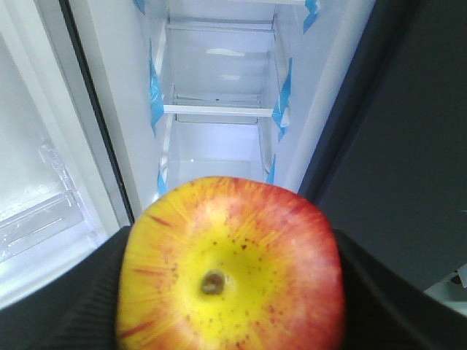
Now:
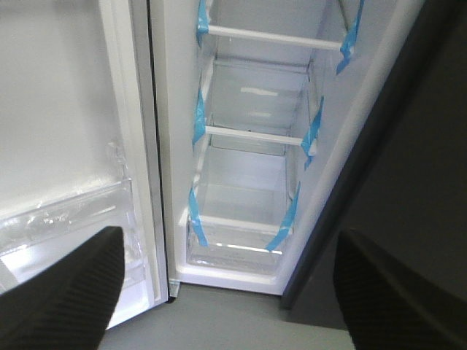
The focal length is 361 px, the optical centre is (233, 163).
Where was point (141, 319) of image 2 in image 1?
hidden
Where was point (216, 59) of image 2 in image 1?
[169, 22]
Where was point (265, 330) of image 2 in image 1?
hidden
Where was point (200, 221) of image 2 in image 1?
hidden
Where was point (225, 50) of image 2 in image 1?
[177, 10]
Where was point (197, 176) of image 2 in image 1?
[164, 157]
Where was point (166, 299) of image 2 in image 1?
hidden
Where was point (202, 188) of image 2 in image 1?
[173, 166]
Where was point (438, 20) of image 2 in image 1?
out of view
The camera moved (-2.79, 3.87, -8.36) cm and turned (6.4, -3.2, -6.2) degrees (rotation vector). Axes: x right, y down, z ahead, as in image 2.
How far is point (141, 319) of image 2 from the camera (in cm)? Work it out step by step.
In image 1: hidden, so can't triangulate
Depth ≈ 115.7 cm
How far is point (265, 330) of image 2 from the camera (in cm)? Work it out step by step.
In image 1: hidden, so can't triangulate
Depth ≈ 116.5 cm
